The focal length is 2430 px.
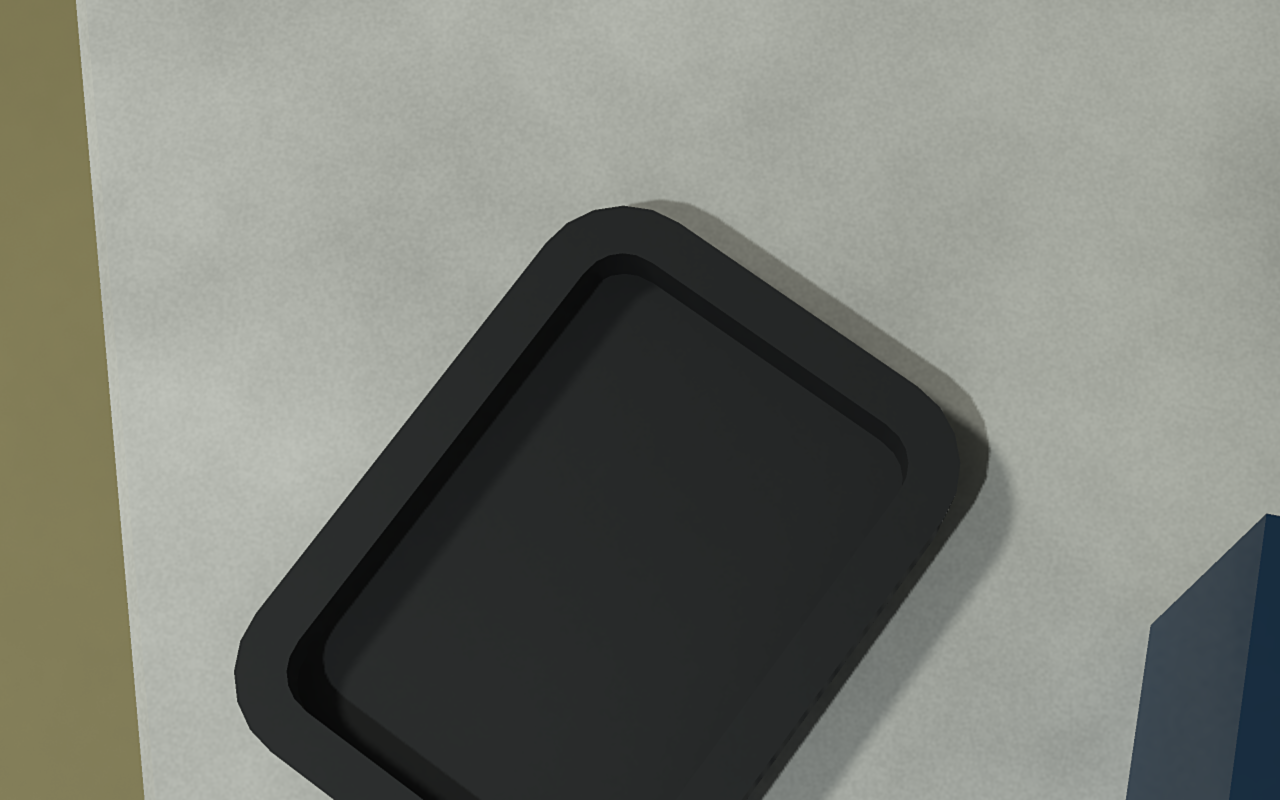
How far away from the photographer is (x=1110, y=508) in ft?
1.19

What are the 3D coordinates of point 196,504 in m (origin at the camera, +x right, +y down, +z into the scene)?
(-0.067, 0.016, 0.366)

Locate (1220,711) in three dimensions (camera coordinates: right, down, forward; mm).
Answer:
(70, 37, 292)

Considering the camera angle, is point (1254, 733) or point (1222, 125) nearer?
point (1254, 733)

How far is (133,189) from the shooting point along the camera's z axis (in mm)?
380

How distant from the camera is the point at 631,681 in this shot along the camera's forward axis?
35.5 centimetres

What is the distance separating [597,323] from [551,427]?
0.02 m

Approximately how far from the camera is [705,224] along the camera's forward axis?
37.6 centimetres

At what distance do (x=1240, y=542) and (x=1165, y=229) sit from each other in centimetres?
8.8

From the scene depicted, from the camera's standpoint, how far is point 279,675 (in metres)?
0.35

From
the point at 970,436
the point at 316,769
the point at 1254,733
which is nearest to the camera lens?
the point at 1254,733

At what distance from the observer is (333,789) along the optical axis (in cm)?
34.2

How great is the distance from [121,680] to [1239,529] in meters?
0.69

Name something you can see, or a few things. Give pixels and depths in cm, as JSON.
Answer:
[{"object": "tray", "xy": [604, 542], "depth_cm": 36.0}]

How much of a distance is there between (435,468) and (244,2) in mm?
87

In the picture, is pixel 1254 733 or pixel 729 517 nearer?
pixel 1254 733

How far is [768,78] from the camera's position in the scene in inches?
15.07

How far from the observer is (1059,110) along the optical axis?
0.38 m
